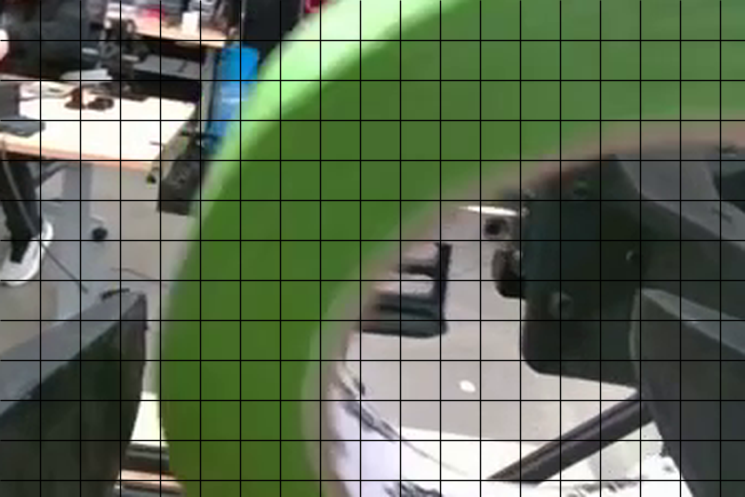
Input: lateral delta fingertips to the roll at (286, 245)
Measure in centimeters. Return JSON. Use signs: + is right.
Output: {"right_cm": -1.5}
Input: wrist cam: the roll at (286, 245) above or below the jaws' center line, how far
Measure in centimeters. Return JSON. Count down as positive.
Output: {"down_cm": -2.5}
